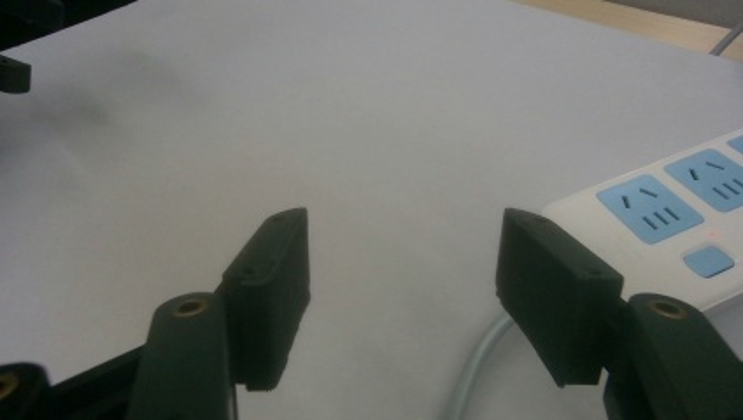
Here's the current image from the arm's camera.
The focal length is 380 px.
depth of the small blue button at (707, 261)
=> 6.3 inches
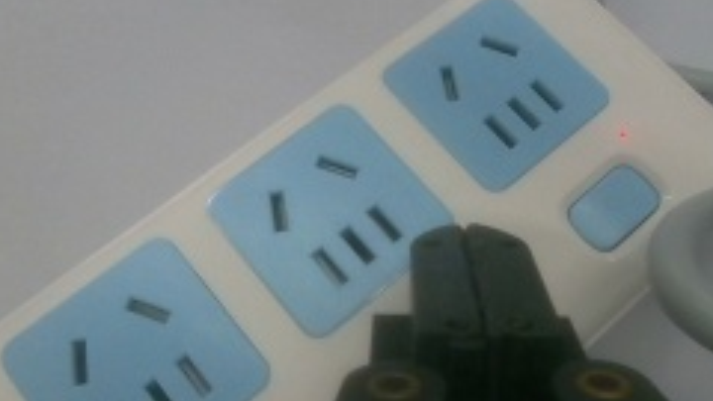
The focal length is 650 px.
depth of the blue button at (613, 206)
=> 4.7 inches
